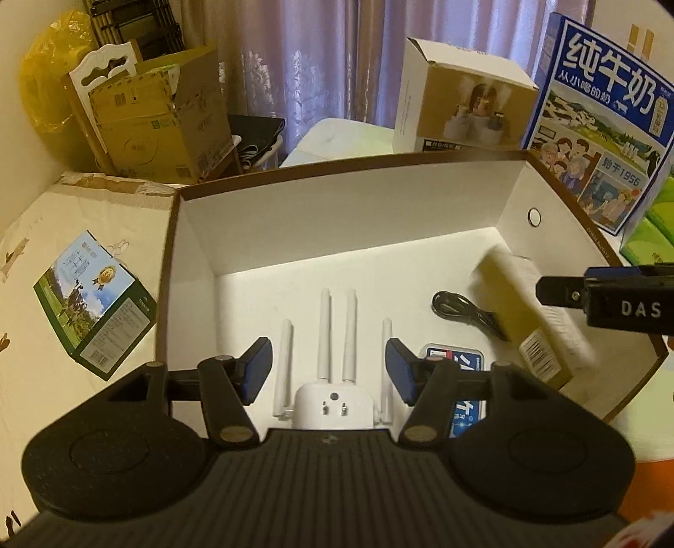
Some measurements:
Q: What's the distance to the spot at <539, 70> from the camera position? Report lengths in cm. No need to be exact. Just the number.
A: 29
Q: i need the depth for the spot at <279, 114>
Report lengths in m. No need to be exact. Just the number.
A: 1.45
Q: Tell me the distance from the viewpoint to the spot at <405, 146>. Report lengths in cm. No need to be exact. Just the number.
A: 36
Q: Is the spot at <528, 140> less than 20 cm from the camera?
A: no
